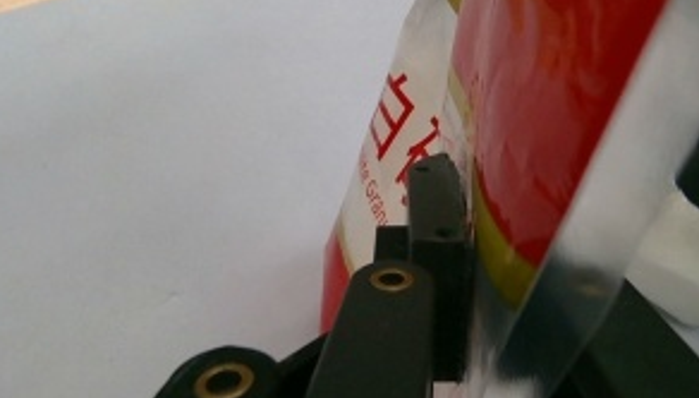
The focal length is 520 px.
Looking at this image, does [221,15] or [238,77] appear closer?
[238,77]

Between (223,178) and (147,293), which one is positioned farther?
(223,178)

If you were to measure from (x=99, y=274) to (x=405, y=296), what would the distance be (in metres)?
0.166

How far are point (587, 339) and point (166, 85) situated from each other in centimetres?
23.6

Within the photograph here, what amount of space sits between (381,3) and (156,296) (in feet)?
0.733

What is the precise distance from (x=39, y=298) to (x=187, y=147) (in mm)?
82

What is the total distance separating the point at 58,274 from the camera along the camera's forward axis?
7.86 inches

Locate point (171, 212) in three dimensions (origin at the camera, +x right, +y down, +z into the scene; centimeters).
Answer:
(-7.2, 0.5, 22.2)

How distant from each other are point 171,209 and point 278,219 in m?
0.044

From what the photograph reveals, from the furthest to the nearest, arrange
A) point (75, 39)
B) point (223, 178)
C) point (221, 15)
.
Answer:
point (221, 15) > point (75, 39) > point (223, 178)

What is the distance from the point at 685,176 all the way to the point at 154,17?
0.263 metres

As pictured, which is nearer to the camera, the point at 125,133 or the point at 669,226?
the point at 669,226

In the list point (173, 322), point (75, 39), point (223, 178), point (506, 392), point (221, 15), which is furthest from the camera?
point (221, 15)

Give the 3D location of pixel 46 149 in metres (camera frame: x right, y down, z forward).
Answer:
(-0.122, -0.020, 0.225)

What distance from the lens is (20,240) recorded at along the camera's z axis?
0.203 metres

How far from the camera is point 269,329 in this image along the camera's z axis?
20.5cm

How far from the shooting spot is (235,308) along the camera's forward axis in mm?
206

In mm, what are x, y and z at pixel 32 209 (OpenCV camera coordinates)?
(-119, 4, 210)

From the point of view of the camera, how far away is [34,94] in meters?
0.237

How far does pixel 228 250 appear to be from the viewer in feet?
0.716

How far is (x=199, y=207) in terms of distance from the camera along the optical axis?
8.88 inches

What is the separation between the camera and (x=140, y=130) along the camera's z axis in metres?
0.239

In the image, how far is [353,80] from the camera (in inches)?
11.28
